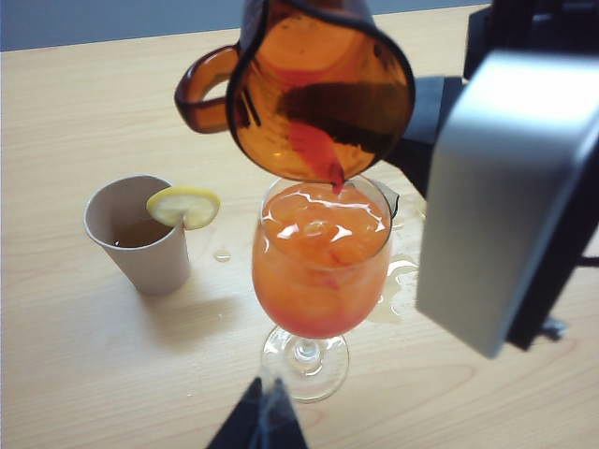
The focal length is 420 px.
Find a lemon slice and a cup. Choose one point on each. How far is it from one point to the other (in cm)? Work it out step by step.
Lemon slice: at (184, 203), depth ≈ 32.3 cm
Cup: at (318, 88), depth ≈ 14.4 cm
Offset across the image ≈ 10.1 cm
Depth offset = 32.3 - 14.4 = 17.9 cm
Total distance = √(offset across the image² + depth offset²) = √(10.1² + 17.9²) = 20.6 cm
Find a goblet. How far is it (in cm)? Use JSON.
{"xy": [318, 253], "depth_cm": 20.1}
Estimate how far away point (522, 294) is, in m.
0.084
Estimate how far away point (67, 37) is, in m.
0.632
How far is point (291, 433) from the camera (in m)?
0.078
